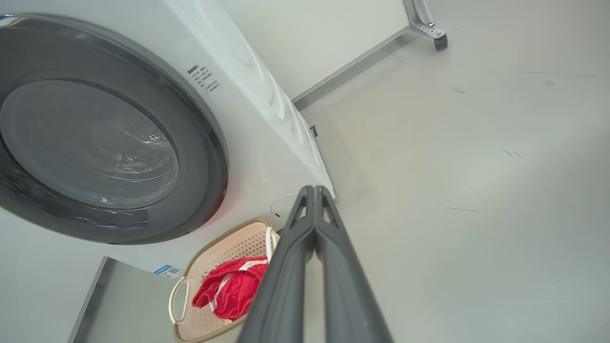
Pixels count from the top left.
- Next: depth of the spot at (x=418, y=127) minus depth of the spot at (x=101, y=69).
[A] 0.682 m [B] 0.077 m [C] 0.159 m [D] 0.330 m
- D
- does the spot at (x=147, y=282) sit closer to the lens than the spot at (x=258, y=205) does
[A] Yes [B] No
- B
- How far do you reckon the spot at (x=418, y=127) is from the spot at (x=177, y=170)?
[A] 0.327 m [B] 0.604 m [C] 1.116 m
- B
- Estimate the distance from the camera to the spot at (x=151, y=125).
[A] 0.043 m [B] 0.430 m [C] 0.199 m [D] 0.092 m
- B
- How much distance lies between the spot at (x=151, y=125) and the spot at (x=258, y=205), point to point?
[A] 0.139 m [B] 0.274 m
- B
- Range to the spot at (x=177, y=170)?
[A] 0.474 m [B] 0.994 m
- A
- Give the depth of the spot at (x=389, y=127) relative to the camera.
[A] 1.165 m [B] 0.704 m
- B
